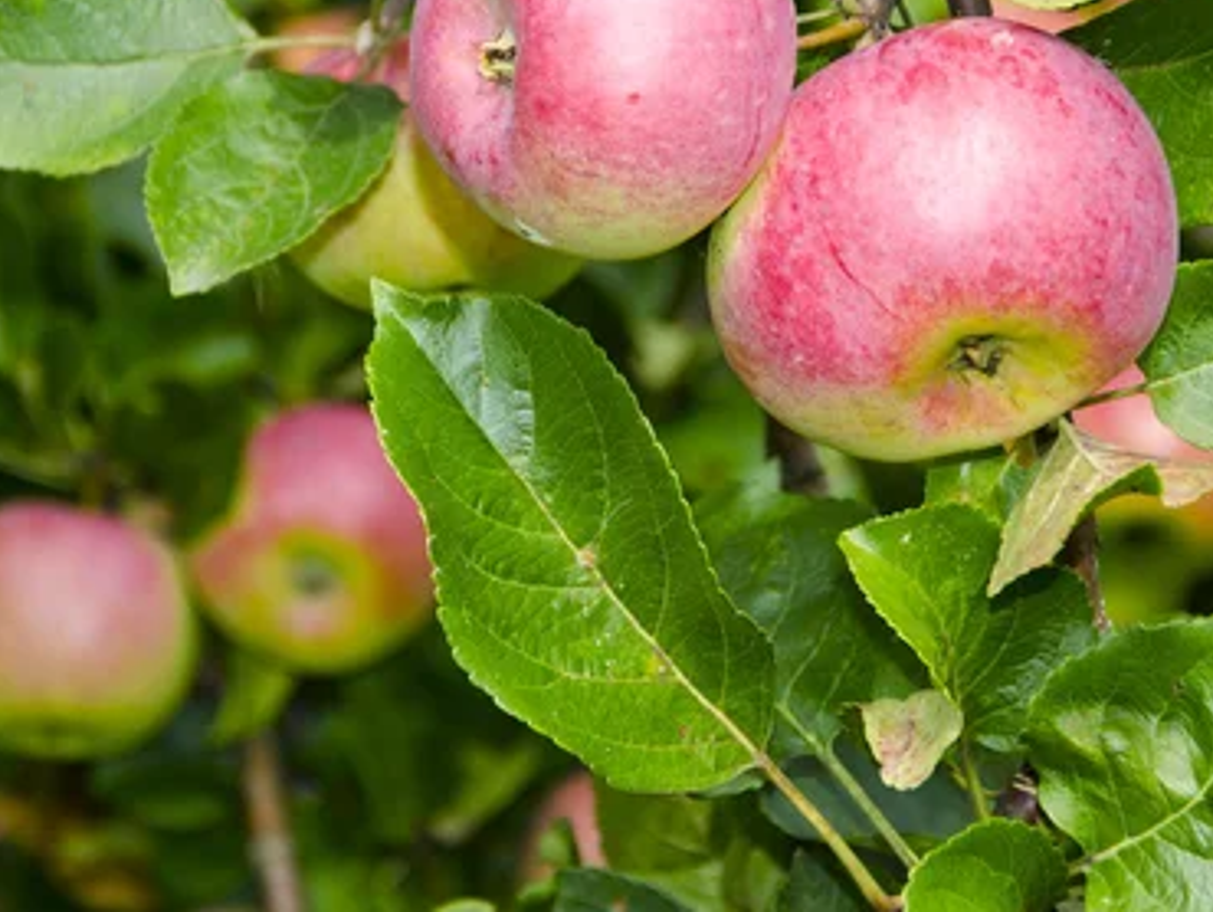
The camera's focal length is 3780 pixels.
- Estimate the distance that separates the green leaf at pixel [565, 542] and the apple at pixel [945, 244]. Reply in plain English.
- That's roughly 7.7 cm.
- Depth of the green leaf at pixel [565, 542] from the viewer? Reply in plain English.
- I'd estimate 57.7 cm.
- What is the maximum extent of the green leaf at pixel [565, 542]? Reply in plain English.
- close to 9.1 cm
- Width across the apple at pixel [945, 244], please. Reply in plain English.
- Probably around 7.1 cm.
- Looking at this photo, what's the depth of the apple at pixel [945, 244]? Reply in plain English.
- It's roughly 54.9 cm from the lens.
